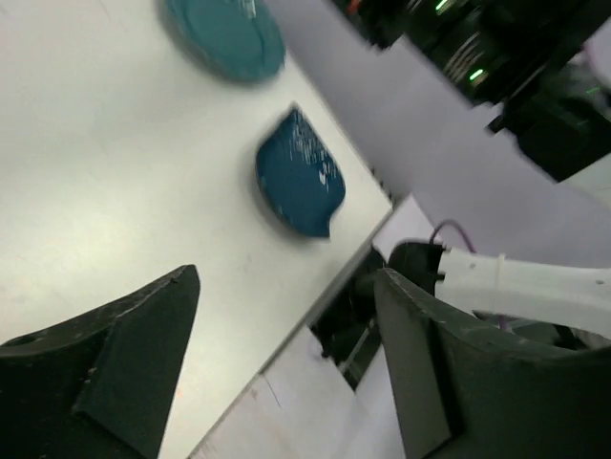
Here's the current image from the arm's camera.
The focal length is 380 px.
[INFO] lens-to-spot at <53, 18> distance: 41.7cm
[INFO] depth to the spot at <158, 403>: 11.1cm
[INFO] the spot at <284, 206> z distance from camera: 50.1cm
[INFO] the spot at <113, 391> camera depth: 8.5cm
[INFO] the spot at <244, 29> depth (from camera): 60.4cm
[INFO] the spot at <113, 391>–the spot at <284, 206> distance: 42.3cm
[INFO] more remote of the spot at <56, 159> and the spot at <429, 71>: the spot at <429, 71>
